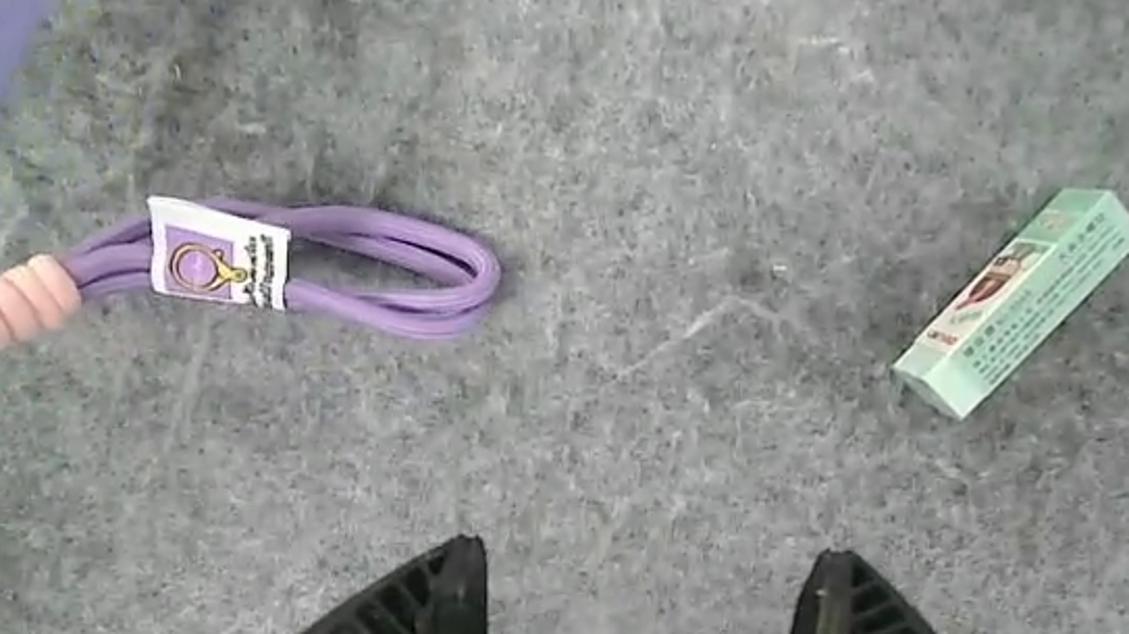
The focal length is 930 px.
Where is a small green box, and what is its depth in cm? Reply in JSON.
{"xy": [1021, 300], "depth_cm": 21.7}
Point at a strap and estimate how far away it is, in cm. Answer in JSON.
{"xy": [348, 260], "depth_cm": 23.4}
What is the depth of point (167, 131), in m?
0.229
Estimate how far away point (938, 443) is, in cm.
23.8
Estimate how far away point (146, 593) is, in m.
0.246
